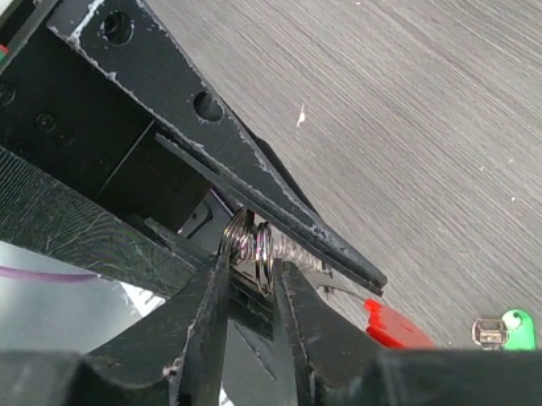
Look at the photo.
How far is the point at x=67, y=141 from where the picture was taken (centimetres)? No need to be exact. Roughly 14 centimetres.
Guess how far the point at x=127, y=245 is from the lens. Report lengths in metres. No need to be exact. Roughly 0.14 metres.
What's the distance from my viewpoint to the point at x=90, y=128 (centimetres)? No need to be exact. Roughly 15 centimetres.
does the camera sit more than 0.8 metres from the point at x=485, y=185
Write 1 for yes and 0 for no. 0
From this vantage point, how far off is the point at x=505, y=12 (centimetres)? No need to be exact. Roughly 45 centimetres.
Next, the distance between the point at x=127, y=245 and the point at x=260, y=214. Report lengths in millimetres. Roughly 40 millimetres.
